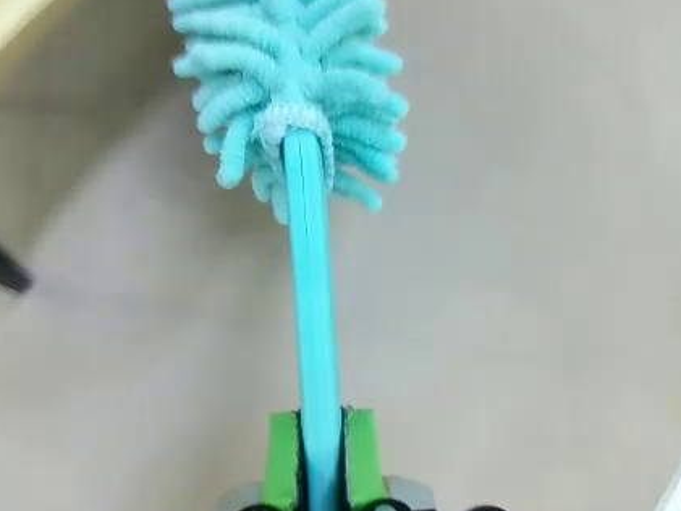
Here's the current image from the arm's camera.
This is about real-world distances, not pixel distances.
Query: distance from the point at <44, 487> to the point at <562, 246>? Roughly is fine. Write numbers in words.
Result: Thirty-three centimetres.
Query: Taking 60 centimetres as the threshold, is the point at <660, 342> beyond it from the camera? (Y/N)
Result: N.
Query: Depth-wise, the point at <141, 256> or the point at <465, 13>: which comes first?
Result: The point at <141, 256>.
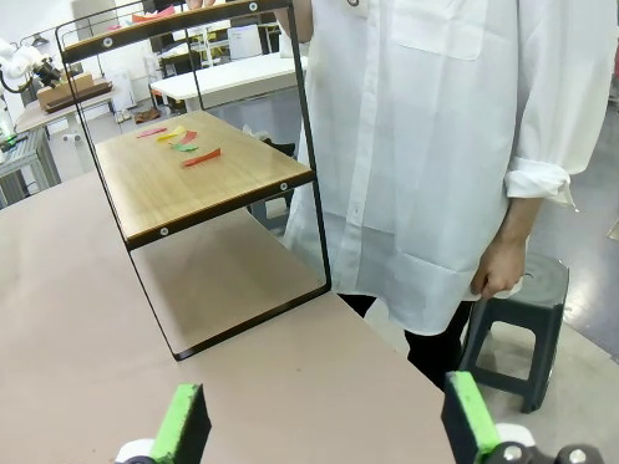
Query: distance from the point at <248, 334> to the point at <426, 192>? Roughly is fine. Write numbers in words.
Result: Twenty-seven centimetres.
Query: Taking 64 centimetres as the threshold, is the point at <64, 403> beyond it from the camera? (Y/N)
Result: N.
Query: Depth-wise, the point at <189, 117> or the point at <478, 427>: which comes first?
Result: The point at <478, 427>.
